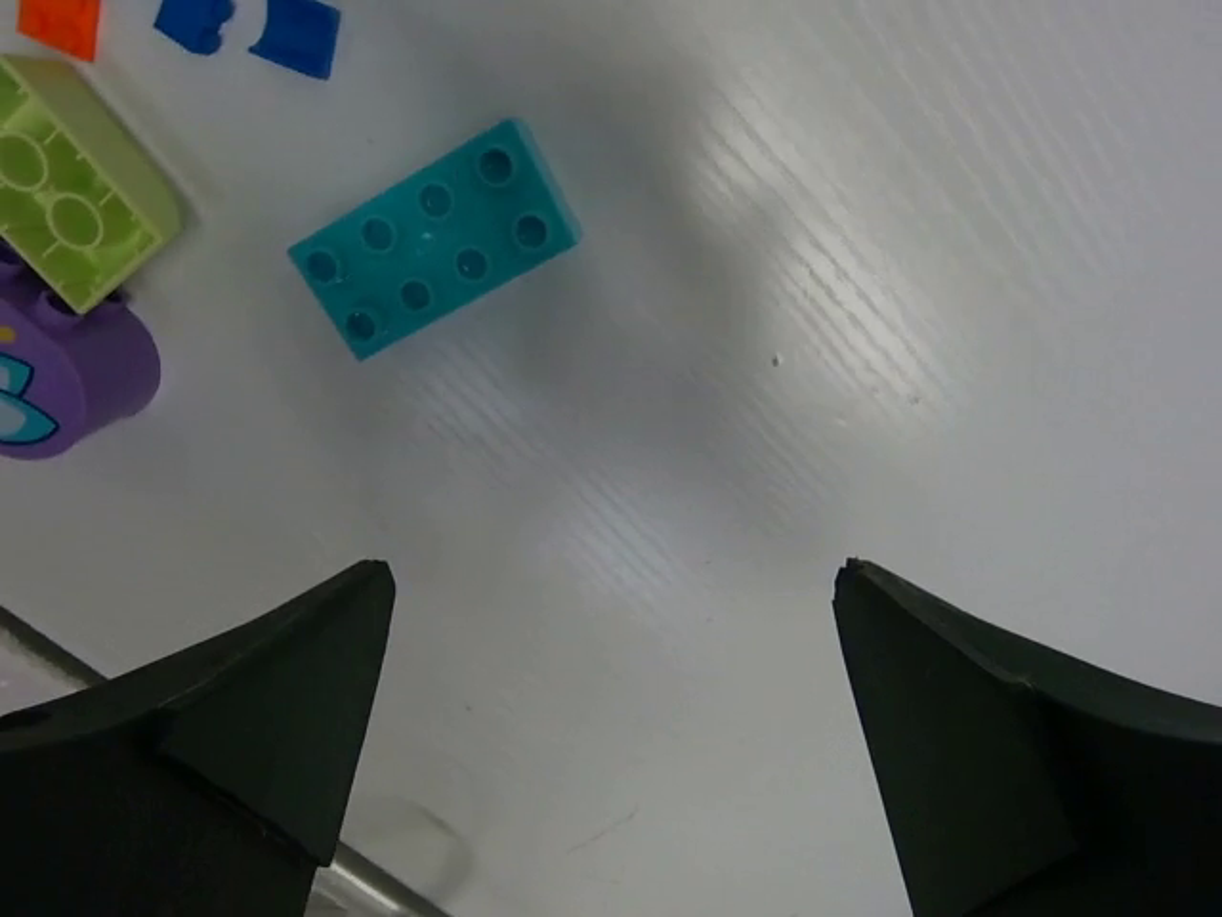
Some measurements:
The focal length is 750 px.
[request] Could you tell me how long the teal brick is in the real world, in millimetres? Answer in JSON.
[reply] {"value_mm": 62}
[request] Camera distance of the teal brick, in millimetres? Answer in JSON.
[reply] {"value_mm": 173}
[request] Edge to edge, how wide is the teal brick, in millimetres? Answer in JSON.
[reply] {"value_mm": 30}
